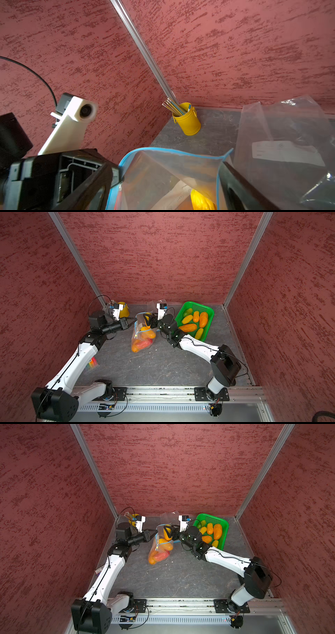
Reaching the yellow mango at pixel (201, 199) means the fingers travel 6 centimeters to the right, 16 centimeters down and 6 centimeters forward.
